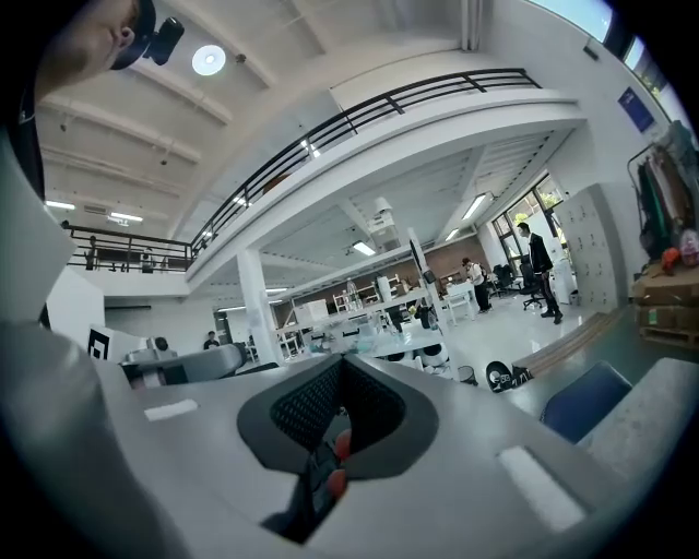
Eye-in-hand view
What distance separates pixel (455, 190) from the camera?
about 100.1 in

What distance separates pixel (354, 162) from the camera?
about 58.6 in

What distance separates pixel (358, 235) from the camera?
about 138.3 in

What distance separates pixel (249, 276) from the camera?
about 81.9 in

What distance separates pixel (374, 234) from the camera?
about 59.8 in

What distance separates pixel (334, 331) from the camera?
about 61.3 in

